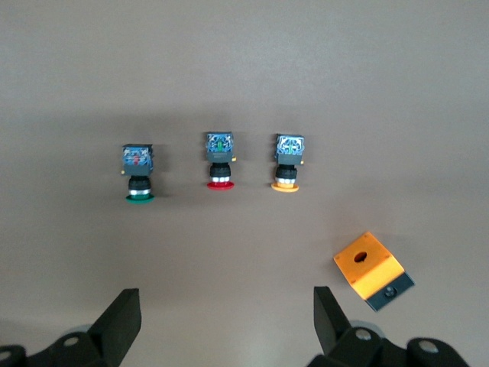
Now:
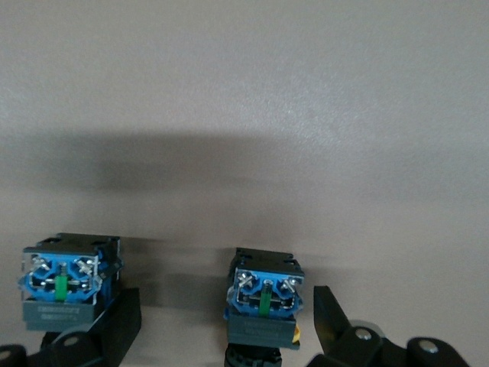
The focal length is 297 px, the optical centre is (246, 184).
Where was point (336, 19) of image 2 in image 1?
[313, 37]
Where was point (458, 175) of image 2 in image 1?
[364, 97]
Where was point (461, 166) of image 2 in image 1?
[365, 93]
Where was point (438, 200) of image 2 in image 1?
[357, 108]
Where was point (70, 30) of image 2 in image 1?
[211, 49]
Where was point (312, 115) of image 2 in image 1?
[305, 76]
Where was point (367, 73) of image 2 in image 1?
[325, 58]
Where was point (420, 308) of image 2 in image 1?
[352, 155]
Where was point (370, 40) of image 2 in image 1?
[326, 44]
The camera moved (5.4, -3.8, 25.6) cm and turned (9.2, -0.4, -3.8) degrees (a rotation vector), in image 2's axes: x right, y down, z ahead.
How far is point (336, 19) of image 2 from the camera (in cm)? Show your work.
Match in image 1: (313, 37)
Lens distortion: small
With the camera's turn undone = (313, 37) rotated by (-9.2, 0.4, 3.8) degrees = (319, 97)
Parallax in y = 97 - 19 = 78 px
Pixels from centre = 97 - 184 = -87 px
Depth = (focal length * move down - pixels from centre * move ahead) / parallax = (297 * (-3.8) - (-87) * 25.6) / 78 = (-1128.6 - (-2227.2)) / 78 = 1098.6 / 78 = 14.1 cm
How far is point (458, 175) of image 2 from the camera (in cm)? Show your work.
Match in image 1: (364, 97)
Lens distortion: small
With the camera's turn undone = (364, 97) rotated by (-9.2, 0.4, 3.8) degrees = (367, 154)
Parallax in x = 367 - 458 = -91 px
Pixels from centre = 367 - 246 = 121 px
Depth = (focal length * move right - pixels from centre * move ahead) / parallax = (297 * 5.4 - 121 * 25.6) / (-91) = (1603.8 - 3097.6) / (-91) = -1493.8 / (-91) = 16.4 cm
